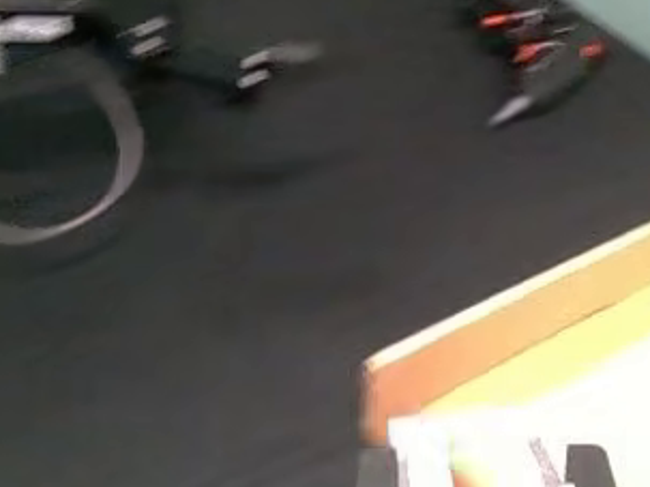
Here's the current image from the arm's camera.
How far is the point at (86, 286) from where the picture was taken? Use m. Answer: About 0.379 meters from the camera.
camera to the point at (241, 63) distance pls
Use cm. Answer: That's 34.2 centimeters.
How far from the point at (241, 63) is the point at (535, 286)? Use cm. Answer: roughly 14.8 centimeters
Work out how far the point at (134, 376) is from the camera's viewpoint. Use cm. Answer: Approximately 34.5 centimeters.
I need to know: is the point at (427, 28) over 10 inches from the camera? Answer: yep
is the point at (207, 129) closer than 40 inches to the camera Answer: yep
